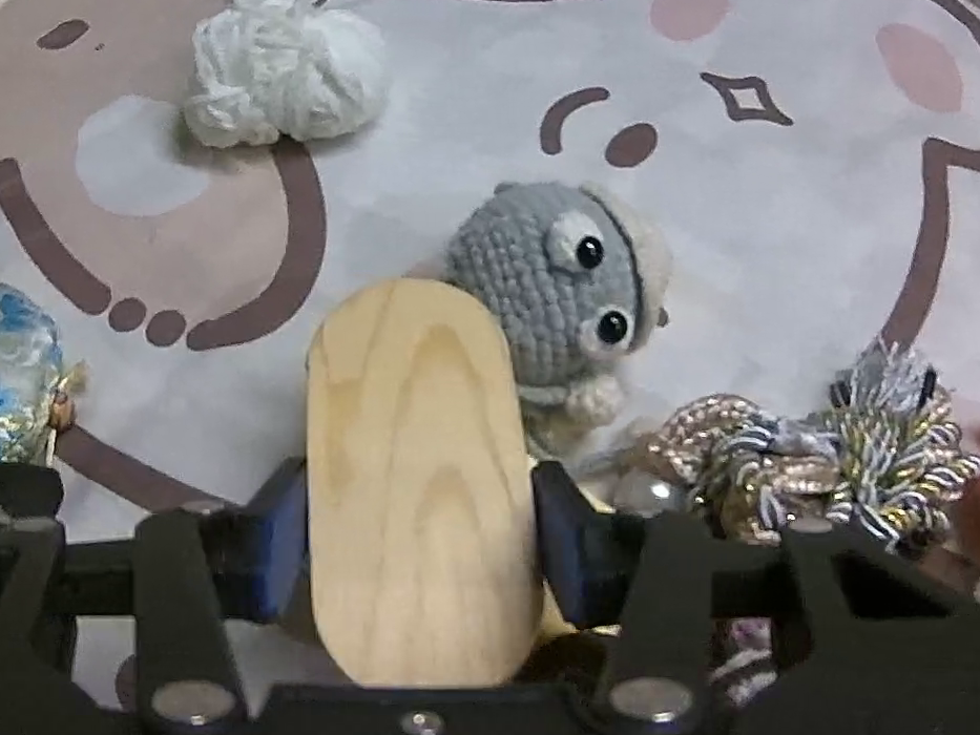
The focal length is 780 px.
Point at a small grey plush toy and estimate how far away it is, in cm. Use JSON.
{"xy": [571, 273], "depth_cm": 17.2}
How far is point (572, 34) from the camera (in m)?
0.279
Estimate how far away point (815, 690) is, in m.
0.053
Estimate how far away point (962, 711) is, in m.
0.046
